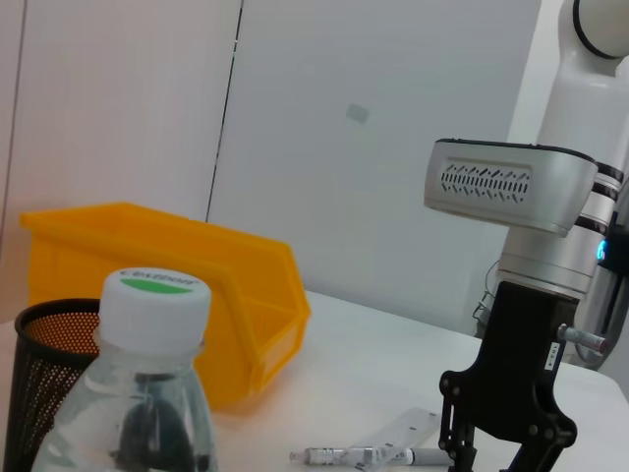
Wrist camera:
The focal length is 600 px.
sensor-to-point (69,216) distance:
0.53 m
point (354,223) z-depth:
0.87 m
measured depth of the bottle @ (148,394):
0.18 m
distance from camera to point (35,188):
0.56 m
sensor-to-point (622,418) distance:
0.63 m
